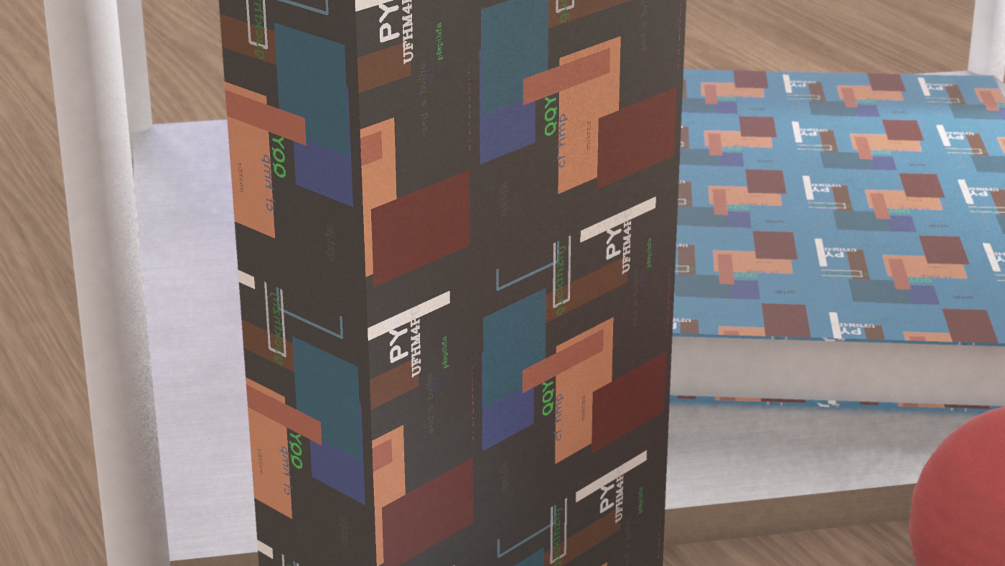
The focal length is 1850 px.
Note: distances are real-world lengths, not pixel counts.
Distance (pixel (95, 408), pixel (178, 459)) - 73 millimetres
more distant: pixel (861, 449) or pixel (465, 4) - Pixel (861, 449)
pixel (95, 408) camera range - 429 millimetres
